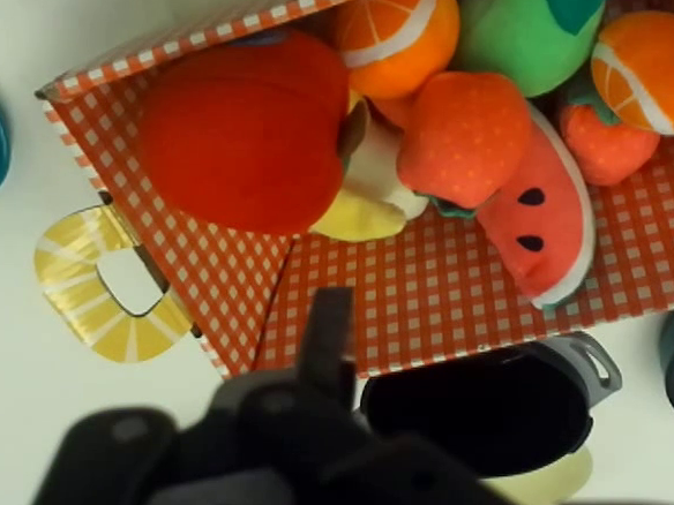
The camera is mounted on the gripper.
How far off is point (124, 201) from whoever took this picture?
35.4 cm.
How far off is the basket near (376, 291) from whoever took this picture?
43.5 cm.
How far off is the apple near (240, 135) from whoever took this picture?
28.9 cm.
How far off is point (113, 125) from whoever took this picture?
35.1 cm.
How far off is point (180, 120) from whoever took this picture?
29.3 cm.
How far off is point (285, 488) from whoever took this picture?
10.7 cm.
